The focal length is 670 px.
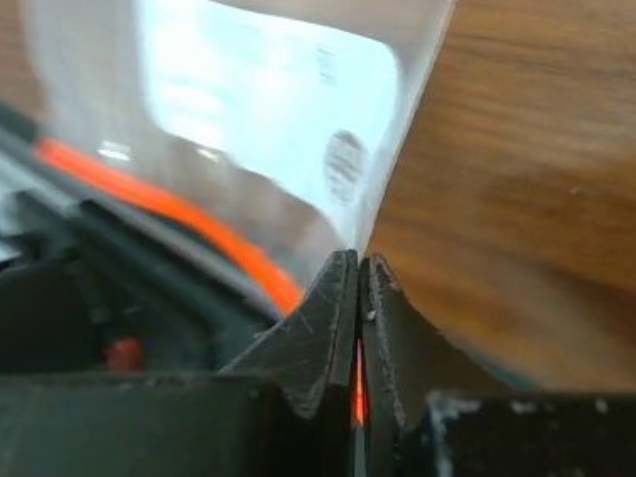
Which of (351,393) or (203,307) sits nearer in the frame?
(351,393)

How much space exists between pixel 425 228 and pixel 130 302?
0.586ft

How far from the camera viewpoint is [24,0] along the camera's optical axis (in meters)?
0.34

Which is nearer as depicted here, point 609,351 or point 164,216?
point 609,351

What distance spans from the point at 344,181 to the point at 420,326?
4.04 inches

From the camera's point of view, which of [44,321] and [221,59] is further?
[44,321]

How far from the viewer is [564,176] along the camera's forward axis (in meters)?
0.14

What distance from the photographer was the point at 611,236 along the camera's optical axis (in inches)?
5.55

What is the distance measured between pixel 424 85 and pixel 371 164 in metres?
0.03

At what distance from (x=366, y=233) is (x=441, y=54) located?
60mm

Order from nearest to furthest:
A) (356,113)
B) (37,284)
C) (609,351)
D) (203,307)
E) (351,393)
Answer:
(351,393)
(609,351)
(356,113)
(203,307)
(37,284)

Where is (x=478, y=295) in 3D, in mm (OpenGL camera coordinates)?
(43, -15, -175)

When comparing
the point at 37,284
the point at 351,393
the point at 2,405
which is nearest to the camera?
the point at 2,405

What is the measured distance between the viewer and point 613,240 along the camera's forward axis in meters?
0.14

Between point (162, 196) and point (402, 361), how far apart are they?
215 millimetres

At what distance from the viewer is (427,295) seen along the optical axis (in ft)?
0.62

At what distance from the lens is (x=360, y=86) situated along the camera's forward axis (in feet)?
0.60

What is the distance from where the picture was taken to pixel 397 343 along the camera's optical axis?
0.304 feet

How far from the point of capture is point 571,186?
0.474 ft

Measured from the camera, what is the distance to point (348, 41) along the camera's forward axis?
180 millimetres

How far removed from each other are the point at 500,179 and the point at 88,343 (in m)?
0.22

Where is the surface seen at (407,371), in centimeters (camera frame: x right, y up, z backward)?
(1.1, -1.6, -8.2)

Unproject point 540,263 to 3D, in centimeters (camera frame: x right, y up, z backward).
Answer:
(5.4, -0.6, -15.7)
